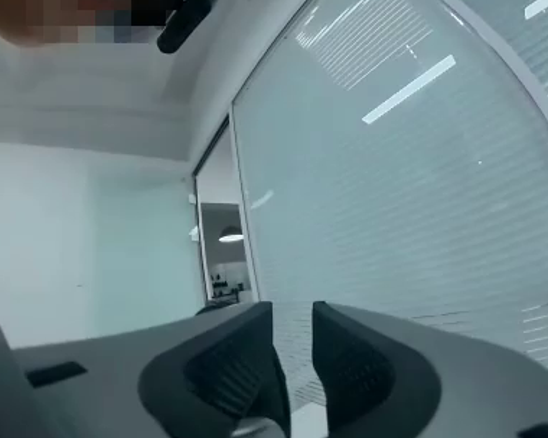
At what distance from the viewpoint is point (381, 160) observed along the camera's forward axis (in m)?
0.501

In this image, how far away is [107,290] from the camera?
1334mm

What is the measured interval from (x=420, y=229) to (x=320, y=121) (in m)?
0.457

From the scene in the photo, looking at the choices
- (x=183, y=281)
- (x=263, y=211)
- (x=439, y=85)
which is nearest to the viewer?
(x=439, y=85)

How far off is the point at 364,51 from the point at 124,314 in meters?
1.972

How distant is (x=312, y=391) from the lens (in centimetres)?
71.0

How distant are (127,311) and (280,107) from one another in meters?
1.651

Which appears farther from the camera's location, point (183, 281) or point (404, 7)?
point (183, 281)

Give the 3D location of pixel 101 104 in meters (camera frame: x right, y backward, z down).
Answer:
(-1.816, -1.758, -1.135)

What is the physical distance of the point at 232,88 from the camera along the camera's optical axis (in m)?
1.198

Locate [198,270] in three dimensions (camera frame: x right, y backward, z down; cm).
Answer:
(-60.8, -170.9, 41.6)

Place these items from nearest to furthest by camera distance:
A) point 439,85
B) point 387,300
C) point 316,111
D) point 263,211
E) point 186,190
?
point 439,85, point 387,300, point 316,111, point 263,211, point 186,190

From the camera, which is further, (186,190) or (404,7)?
(186,190)

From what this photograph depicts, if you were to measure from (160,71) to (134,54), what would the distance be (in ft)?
1.022

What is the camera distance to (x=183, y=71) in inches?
75.59

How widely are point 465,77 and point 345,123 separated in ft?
1.121

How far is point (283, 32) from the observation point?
809 mm

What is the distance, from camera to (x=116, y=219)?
1489mm

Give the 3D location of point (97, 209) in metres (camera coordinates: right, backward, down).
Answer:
(-1.355, -1.432, -0.043)

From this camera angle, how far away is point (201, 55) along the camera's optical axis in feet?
5.891

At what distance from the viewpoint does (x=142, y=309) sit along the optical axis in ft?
4.660

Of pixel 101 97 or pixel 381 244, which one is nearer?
pixel 381 244

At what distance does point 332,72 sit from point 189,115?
1.929 metres
